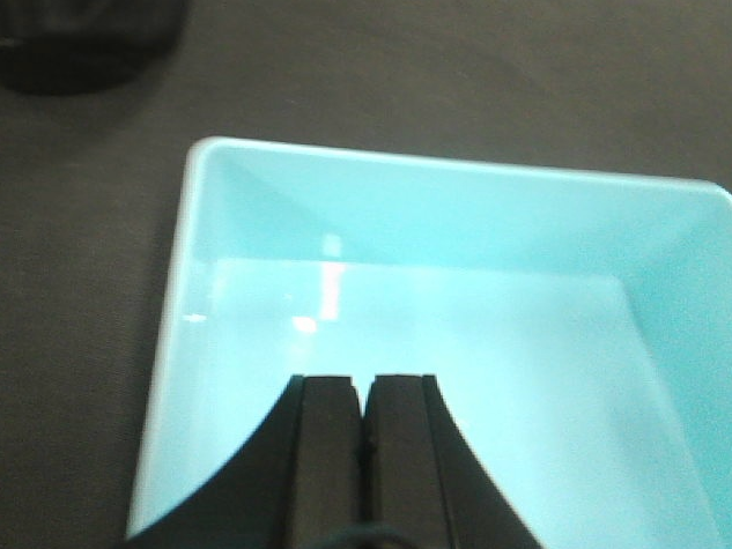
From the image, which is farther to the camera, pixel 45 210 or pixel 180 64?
pixel 180 64

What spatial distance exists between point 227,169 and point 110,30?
0.155 m

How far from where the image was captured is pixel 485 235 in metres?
0.368

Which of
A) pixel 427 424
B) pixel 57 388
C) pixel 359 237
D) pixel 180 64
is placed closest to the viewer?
pixel 427 424

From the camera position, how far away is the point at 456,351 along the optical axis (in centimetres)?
36.8

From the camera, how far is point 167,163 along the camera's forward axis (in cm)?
39.0

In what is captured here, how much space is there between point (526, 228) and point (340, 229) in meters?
0.119

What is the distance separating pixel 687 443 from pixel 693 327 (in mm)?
73

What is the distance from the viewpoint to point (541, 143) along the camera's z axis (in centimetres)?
50.4

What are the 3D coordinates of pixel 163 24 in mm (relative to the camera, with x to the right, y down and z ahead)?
(-154, -190, 424)

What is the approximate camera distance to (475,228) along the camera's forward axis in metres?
0.361

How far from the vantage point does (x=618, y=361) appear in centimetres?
39.1

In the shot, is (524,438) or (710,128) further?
(710,128)

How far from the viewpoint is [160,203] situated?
14.57 inches

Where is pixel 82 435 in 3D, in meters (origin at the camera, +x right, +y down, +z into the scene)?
(-0.141, 0.080, 0.284)

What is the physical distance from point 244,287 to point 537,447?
0.203m

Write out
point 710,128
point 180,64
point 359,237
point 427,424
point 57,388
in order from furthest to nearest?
1. point 710,128
2. point 180,64
3. point 359,237
4. point 57,388
5. point 427,424

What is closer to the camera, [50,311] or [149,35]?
[50,311]

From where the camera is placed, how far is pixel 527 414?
0.359 meters

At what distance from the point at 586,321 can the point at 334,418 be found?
345 mm

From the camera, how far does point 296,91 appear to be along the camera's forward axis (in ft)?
1.531

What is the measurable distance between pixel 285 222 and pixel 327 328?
72mm

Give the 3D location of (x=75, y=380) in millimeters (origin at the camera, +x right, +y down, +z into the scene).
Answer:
(-152, 56, 298)
